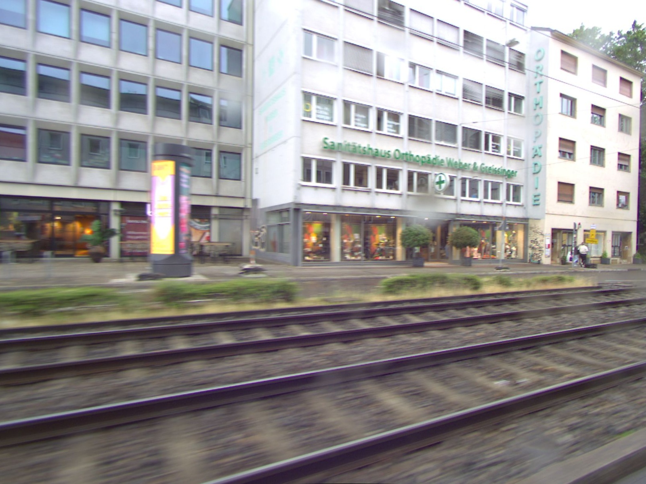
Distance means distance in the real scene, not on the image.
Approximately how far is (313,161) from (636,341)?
687 inches

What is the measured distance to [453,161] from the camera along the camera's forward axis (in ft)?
85.5

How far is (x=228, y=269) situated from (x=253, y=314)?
9969 millimetres

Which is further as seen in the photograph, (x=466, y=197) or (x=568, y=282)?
(x=466, y=197)

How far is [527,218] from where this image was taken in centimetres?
2950

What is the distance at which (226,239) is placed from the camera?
83.1ft

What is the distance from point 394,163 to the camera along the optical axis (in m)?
24.0

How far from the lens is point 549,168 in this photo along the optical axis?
28702 mm

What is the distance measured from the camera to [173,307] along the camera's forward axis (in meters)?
7.63

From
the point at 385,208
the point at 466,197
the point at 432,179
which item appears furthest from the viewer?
the point at 466,197

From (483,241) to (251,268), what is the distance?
1949 cm

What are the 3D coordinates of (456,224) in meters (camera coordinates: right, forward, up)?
(8.72, 25.35, 1.09)

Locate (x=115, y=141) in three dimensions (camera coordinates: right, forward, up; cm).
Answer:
(-1189, 2385, 559)

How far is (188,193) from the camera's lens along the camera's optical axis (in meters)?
23.9

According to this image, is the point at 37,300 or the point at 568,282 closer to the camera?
the point at 37,300

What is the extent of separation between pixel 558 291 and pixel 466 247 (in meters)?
16.7

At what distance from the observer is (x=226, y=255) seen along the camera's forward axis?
85.0 ft

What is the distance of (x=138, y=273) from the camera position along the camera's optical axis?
554 inches

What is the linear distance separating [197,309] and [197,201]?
1933 centimetres

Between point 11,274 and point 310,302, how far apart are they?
11496mm

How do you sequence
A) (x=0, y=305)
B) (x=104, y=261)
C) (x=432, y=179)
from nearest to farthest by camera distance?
1. (x=0, y=305)
2. (x=104, y=261)
3. (x=432, y=179)

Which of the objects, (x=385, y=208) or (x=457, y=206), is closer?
(x=385, y=208)

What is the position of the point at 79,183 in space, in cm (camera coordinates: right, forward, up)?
(-1339, 2296, 309)
